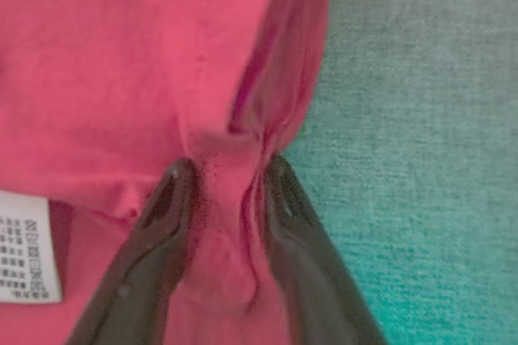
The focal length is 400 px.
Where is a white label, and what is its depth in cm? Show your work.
Location: (7, 242)
Edges: (7, 192), (9, 303)
Size in pixels = √((9 − 7)² + (303 − 192)²) = 111 px
Physical size ≈ 2.7 cm
Depth = focal length × physical size / size in pixels = 400 × 2.7 / 111 = 9.7 cm
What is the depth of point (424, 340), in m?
0.091
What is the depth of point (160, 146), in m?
0.094
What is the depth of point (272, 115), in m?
0.092
